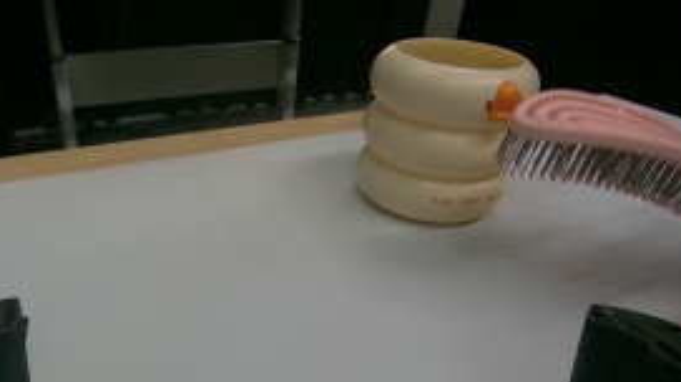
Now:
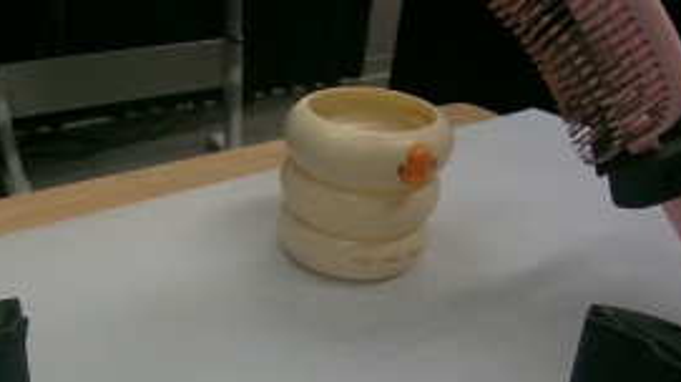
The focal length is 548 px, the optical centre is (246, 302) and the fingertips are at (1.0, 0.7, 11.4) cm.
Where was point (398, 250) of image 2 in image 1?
[477, 193]
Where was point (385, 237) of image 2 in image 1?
[466, 178]
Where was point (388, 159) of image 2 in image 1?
[476, 95]
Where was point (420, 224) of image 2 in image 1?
[500, 171]
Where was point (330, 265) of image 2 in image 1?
[408, 206]
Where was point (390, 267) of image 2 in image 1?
[468, 210]
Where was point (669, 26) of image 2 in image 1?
out of view
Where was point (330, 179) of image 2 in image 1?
[416, 117]
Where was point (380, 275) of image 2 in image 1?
[457, 218]
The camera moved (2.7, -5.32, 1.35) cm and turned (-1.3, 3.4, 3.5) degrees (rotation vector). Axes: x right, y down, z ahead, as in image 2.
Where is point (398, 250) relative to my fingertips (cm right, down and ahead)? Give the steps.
Same point in image 1: (477, 193)
Lens distortion: small
With the camera's turn undone = (477, 193) rotated by (1.3, -3.4, -3.5) degrees = (433, 170)
Parallax in y = 170 - 250 = -80 px
Pixels from centre = 170 - 302 = -132 px
Depth = (focal length · move down - pixels from centre · move ahead) / parallax = (548 · (-5.32) - (-132) · 1.35) / (-80) = (-2915.36 - (-178.2)) / (-80) = -2737.16 / (-80) = 34.2 cm
Right of the camera = (x - centre x) · depth / focal length = (398 - 246) · 34.2 / 548 = 9.5 cm
Down from the camera = (y - centre y) · depth / focal length = (250 - 302) · 34.2 / 548 = -3.2 cm
Offset = (right, down, depth) - fingertips = (9.5, -3.2, 34.2) - (1.0, 0.7, 11.4) = (8.5, -3.9, 22.8) cm
Would the fingertips close on that exact spot? no
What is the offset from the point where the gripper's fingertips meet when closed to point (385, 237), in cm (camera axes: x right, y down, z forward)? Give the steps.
Same point in image 1: (466, 178)
Lens distortion: small
With the camera's turn undone = (466, 178) rotated by (1.3, -3.4, -3.5) degrees = (422, 156)
Parallax in y = 156 - 237 = -81 px
Pixels from centre = 156 - 302 = -146 px
Depth = (focal length · move down - pixels from centre · move ahead) / parallax = (548 · (-5.32) - (-146) · 1.35) / (-81) = (-2915.36 - (-197.1)) / (-81) = -2718.26 / (-81) = 33.6 cm
Right of the camera = (x - centre x) · depth / focal length = (385 - 246) · 33.6 / 548 = 8.5 cm
Down from the camera = (y - centre y) · depth / focal length = (237 - 302) · 33.6 / 548 = -4.0 cm
Offset = (right, down, depth) - fingertips = (8.5, -4.0, 33.6) - (1.0, 0.7, 11.4) = (7.5, -4.7, 22.2) cm
Would the fingertips close on that exact spot? no
